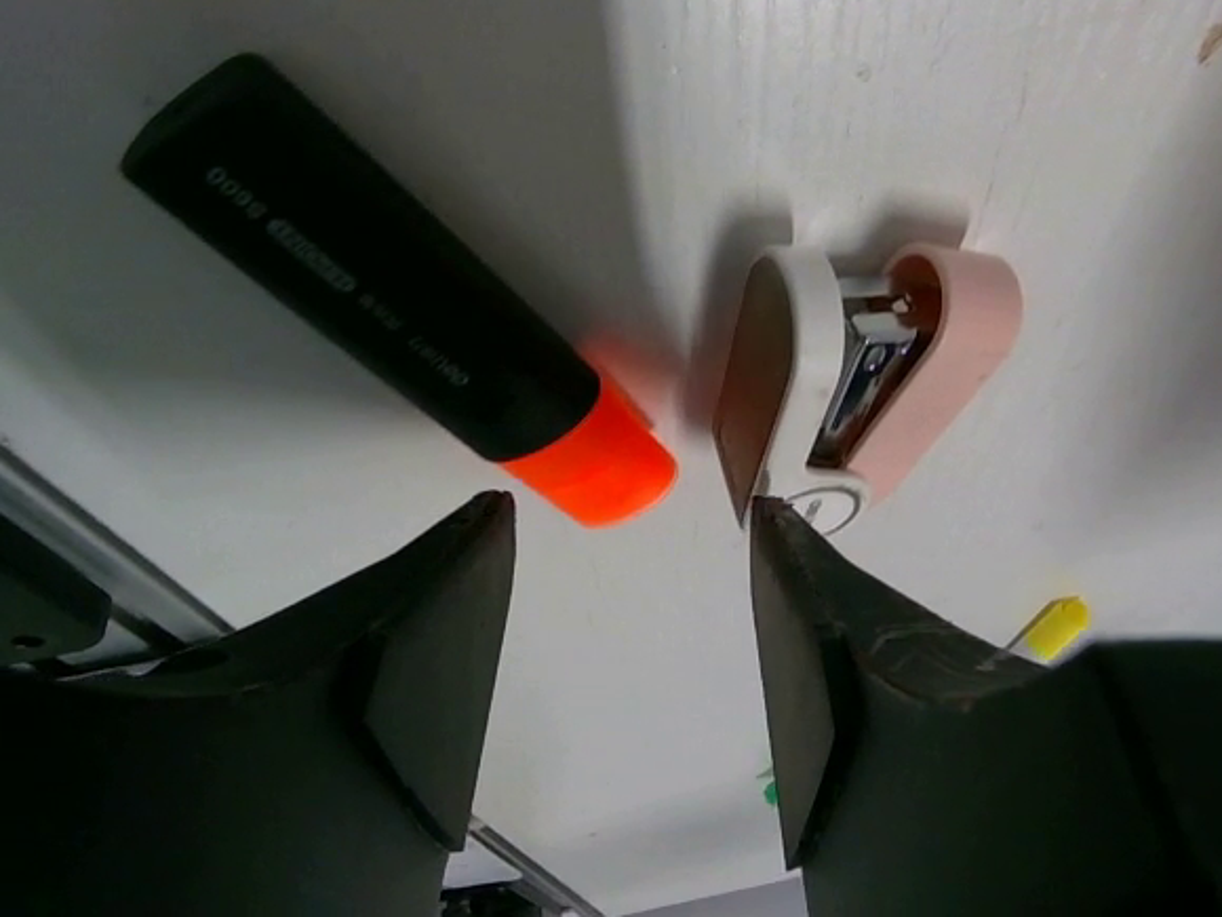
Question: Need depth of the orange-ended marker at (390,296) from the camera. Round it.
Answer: 5 in.

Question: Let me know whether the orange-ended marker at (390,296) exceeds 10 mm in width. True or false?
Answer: True.

